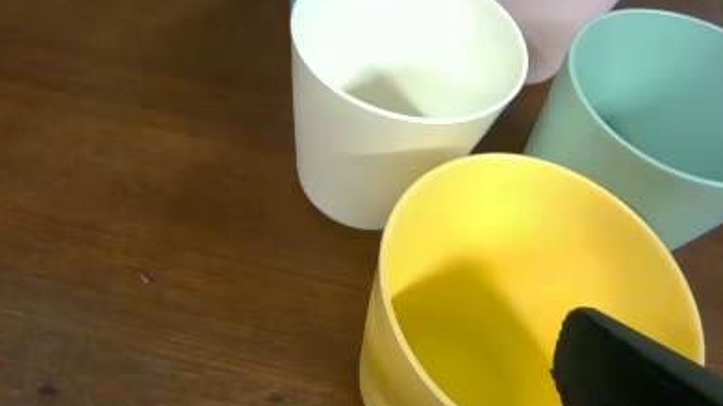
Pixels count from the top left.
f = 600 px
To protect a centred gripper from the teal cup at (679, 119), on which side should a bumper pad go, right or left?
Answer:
right
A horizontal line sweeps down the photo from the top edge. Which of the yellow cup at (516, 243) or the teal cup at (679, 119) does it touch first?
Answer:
the teal cup
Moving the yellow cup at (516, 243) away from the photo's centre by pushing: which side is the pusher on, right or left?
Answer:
left
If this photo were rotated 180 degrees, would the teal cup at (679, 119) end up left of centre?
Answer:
yes
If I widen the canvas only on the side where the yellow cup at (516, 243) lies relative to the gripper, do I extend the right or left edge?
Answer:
right
